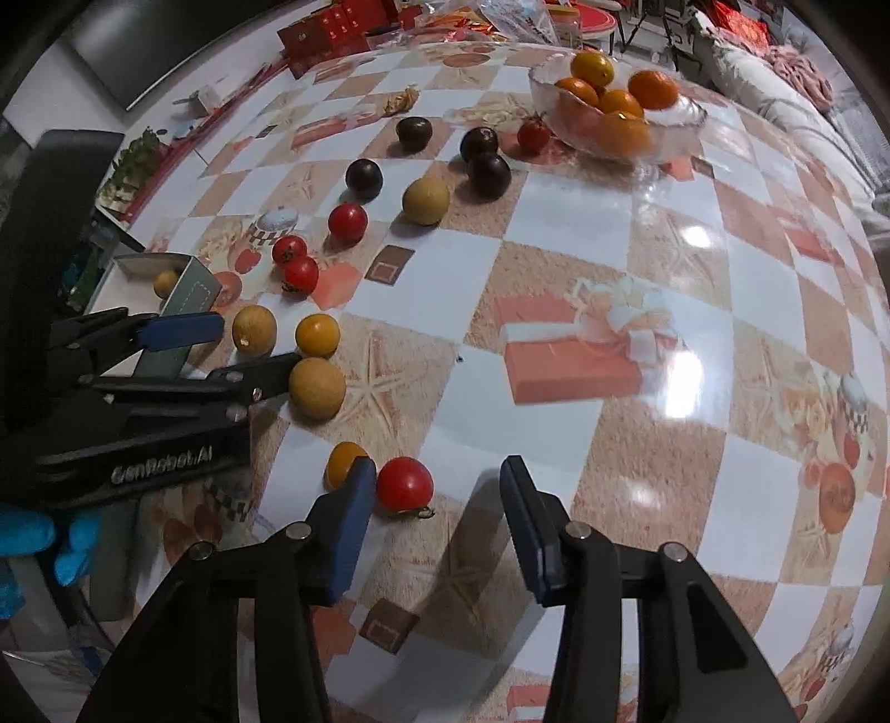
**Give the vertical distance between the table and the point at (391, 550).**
0 mm

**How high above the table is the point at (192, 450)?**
68 mm

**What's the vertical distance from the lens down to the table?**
139 mm

